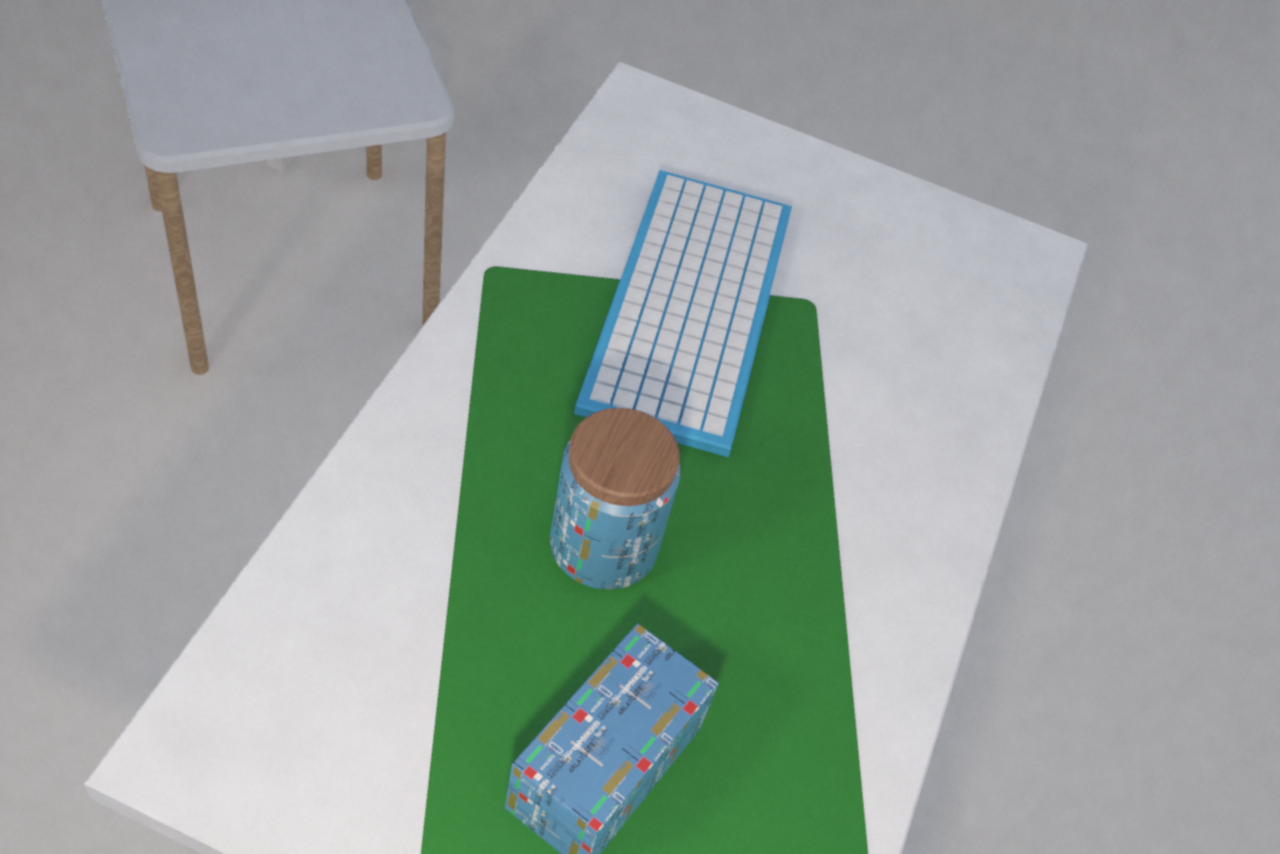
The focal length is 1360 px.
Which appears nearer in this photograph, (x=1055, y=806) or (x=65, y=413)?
(x=1055, y=806)

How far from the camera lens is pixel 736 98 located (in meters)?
2.796

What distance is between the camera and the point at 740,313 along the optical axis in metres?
1.181

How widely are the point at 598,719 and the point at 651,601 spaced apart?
0.517ft

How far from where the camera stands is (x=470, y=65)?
2739 millimetres

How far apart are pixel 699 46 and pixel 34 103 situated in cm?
131.3

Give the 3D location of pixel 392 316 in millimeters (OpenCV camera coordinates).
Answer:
(-420, -188, 2311)

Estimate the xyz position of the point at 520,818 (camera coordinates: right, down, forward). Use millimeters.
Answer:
(-79, 257, 894)

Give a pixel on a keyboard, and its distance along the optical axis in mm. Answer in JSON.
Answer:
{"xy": [689, 311], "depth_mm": 1178}

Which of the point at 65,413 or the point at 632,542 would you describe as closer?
the point at 632,542

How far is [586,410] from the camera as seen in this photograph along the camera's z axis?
1.100 m

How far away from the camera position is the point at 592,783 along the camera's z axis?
84.4 cm

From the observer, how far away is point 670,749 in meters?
0.887

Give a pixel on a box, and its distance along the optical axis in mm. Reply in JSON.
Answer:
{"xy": [609, 745], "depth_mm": 861}

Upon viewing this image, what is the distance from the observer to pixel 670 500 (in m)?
0.949

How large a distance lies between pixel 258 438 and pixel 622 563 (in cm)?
128.4

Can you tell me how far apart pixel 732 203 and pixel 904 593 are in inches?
16.35

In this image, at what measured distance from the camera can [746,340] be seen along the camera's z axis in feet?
3.814

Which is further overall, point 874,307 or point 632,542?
point 874,307
